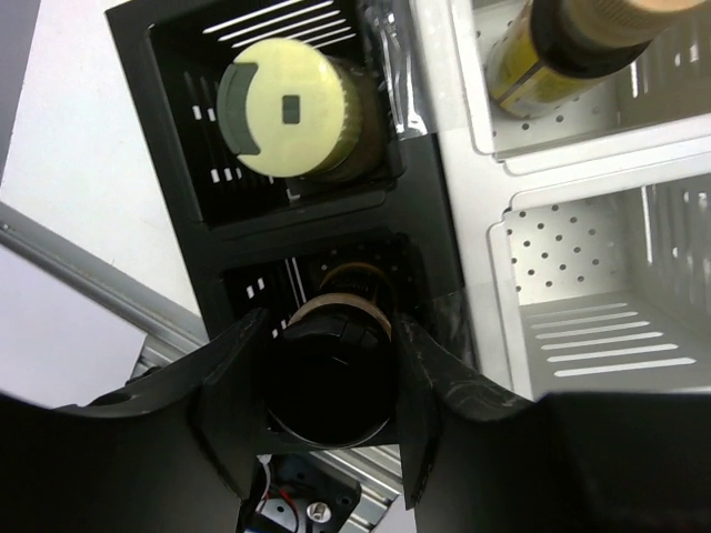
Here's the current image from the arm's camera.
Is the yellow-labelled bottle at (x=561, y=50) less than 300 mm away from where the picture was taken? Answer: yep
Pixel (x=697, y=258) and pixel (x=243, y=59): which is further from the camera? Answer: pixel (x=697, y=258)
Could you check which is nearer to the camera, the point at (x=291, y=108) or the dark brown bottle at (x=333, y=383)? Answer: dark brown bottle
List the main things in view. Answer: In view are a black gripper, a dark round-topped object, a container with a pale lid, a bottle with a yellow label, a black basket, a white basket and metal rails.
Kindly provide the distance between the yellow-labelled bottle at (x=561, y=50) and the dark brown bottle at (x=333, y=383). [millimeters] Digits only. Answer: 118
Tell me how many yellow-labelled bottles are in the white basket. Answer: There is one yellow-labelled bottle in the white basket.
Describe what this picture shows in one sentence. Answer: A black gripper holds a dark, round-topped object over a black basket, with a pale-lidded container in the next compartment and a white basket holding a yellow-labelled bottle alongside.
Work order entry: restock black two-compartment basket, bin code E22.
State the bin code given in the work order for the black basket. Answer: The bin code for the black basket is E22.
